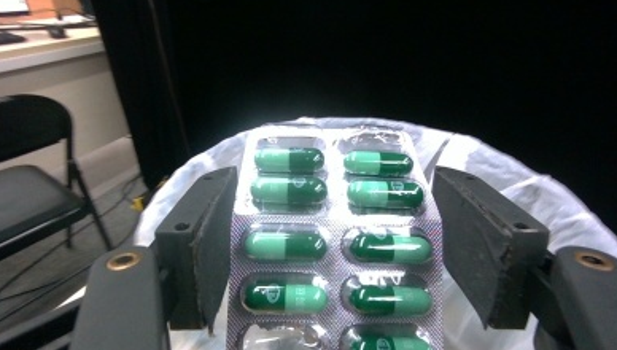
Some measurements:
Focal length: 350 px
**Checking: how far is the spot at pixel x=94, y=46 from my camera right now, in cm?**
157.6 cm

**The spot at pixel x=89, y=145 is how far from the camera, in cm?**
173.9 cm

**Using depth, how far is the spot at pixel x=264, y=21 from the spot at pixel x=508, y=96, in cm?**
71.4 cm

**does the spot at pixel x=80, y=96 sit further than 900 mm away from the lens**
yes

